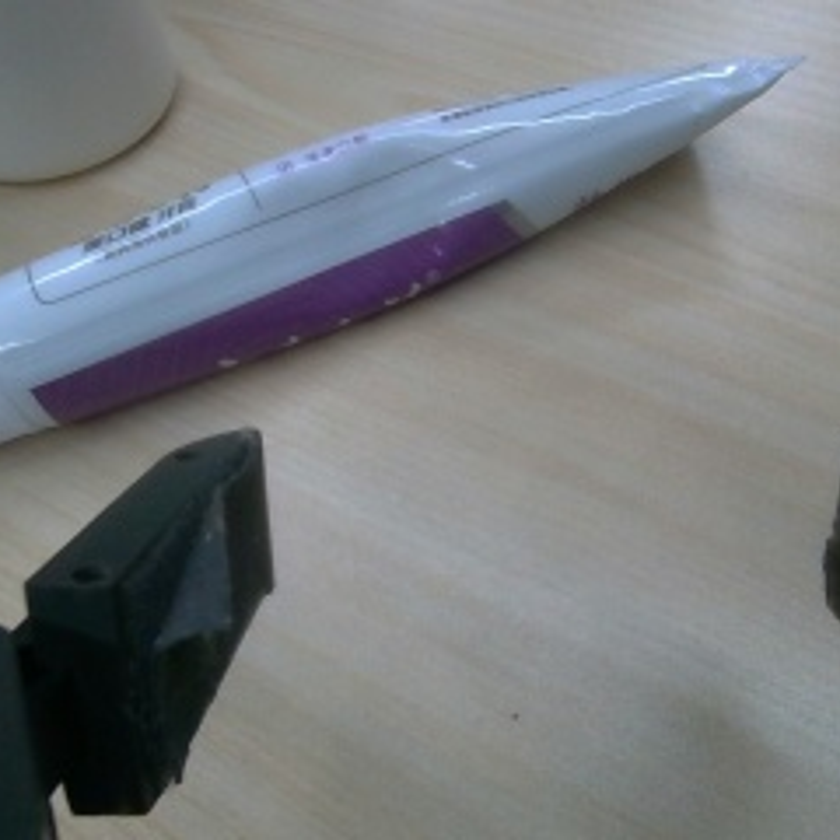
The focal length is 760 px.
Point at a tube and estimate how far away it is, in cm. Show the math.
Pixel: (313, 239)
Edges: (305, 151), (366, 315)
Size in the image = √((366 − 305)² + (315 − 151)²) = 175 px
Real size ≈ 3.5 cm
Distance = focal length × real size / size in the image = 760 × 3.5 / 175 = 15.2 cm
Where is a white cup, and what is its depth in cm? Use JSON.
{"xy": [22, 85], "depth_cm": 17.3}
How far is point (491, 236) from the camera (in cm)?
16.5
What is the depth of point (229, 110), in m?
0.213
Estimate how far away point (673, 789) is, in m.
0.119
